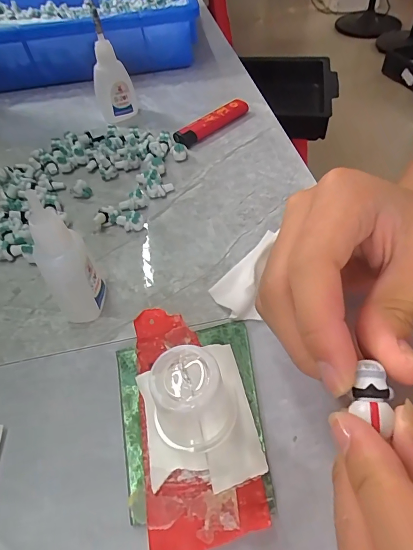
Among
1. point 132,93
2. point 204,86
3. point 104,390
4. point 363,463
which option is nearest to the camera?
point 363,463

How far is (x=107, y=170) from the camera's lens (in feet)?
0.95

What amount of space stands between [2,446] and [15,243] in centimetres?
13.0

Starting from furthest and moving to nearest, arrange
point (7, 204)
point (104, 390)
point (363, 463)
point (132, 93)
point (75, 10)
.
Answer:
1. point (75, 10)
2. point (132, 93)
3. point (7, 204)
4. point (104, 390)
5. point (363, 463)

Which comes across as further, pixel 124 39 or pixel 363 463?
pixel 124 39

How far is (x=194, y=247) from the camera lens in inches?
9.53

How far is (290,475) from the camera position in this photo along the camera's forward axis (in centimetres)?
15.3

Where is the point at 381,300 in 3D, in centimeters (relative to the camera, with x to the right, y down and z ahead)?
(6.4, 0.9, 13.5)

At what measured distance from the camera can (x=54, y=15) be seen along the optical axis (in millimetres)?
467

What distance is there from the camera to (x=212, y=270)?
228mm

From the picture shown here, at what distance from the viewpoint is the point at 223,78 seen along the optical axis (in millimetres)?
401

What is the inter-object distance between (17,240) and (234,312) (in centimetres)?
15.7

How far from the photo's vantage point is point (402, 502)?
0.09 metres

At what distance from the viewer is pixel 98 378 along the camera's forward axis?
0.618ft

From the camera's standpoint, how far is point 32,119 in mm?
371

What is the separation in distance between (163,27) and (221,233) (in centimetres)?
26.8

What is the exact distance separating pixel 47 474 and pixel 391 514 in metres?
0.14

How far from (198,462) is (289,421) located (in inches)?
1.75

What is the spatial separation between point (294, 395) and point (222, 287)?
0.07 meters

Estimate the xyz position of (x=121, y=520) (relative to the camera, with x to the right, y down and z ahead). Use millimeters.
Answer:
(-34, 98, 149)

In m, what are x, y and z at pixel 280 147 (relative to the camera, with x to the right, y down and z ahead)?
(0.061, -0.106, 0.305)

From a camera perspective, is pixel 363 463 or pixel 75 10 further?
pixel 75 10

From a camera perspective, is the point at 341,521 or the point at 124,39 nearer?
the point at 341,521
